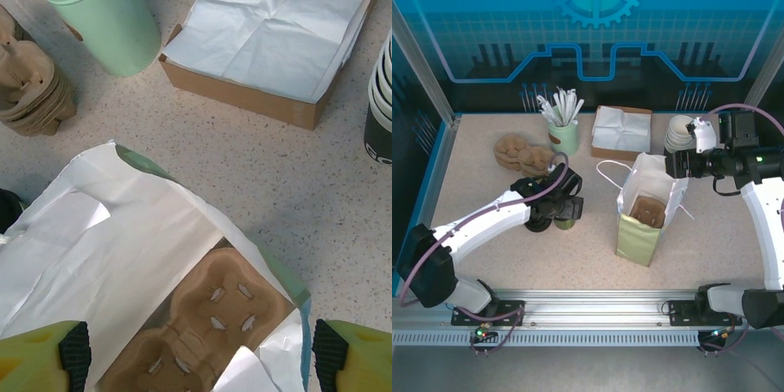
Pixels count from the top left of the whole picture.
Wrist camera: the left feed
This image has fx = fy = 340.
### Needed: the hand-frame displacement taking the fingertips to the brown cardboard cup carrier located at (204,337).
0.7 centimetres right, 21.0 centimetres down, 19.7 centimetres forward

